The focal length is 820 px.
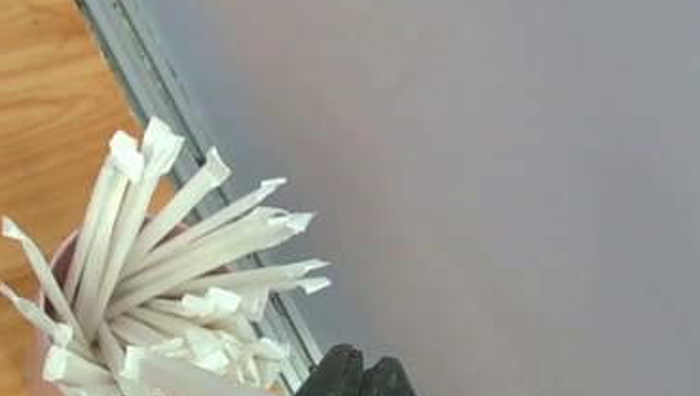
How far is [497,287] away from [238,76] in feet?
0.879

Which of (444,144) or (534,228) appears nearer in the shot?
(534,228)

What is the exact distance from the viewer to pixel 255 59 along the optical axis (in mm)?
581

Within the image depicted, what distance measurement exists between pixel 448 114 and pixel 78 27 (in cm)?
34.5

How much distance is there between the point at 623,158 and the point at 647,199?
0.021 m

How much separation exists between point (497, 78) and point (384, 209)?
14.6cm

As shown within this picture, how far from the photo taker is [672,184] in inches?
13.01

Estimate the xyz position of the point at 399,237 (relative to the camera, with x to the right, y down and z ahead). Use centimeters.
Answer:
(3.2, 2.6, 51.1)

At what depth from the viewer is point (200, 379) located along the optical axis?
0.356 metres

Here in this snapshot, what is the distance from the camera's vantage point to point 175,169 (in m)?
0.649

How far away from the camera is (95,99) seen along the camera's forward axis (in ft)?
2.053

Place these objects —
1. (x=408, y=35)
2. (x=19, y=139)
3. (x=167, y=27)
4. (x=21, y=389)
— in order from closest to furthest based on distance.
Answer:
(x=408, y=35) < (x=21, y=389) < (x=19, y=139) < (x=167, y=27)

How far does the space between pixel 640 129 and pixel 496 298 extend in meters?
0.151

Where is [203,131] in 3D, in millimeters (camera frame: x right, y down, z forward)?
(-118, -53, 680)

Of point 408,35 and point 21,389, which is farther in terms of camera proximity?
point 21,389

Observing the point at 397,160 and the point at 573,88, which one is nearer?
the point at 573,88

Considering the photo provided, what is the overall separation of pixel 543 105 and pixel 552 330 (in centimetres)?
12.4

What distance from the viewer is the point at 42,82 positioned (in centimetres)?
61.6

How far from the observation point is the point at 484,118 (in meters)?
0.410

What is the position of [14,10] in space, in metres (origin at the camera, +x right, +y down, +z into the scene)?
(-0.248, -0.138, 0.630)

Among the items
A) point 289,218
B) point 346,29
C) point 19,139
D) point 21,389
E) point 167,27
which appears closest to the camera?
point 289,218

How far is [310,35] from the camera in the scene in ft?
1.682

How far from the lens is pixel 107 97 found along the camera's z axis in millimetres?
630
